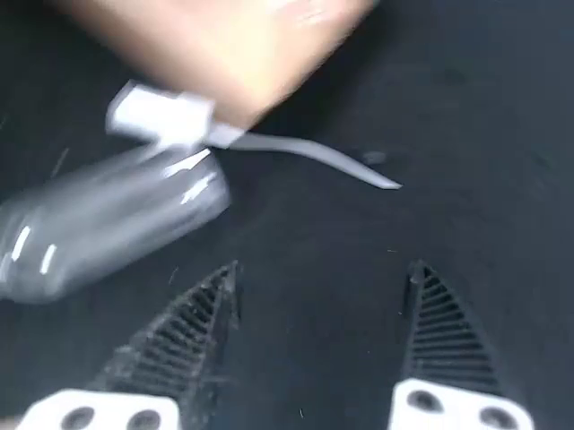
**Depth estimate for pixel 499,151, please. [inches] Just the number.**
10.7

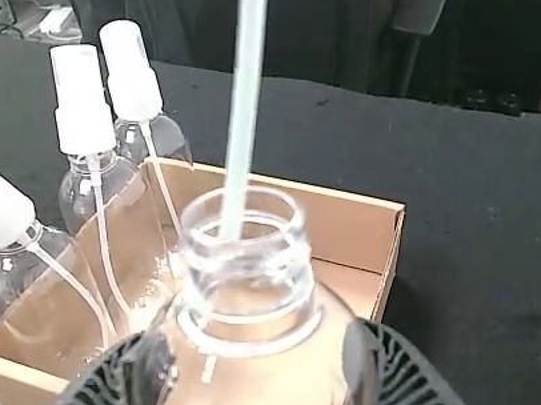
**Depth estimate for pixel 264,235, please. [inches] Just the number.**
3.8

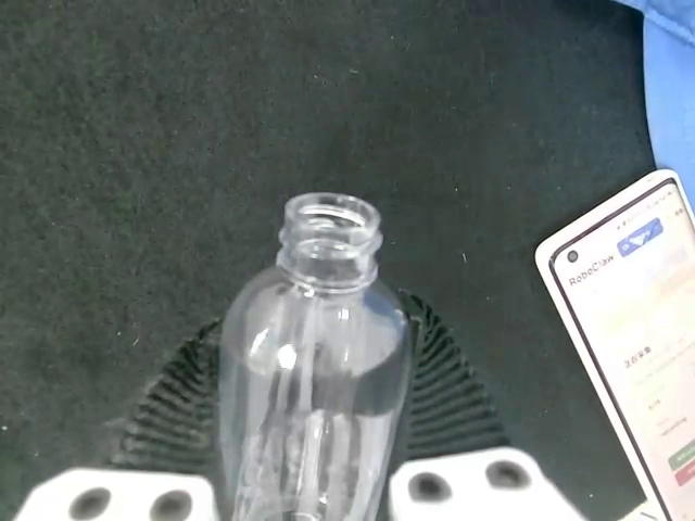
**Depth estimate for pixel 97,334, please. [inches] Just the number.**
7.0

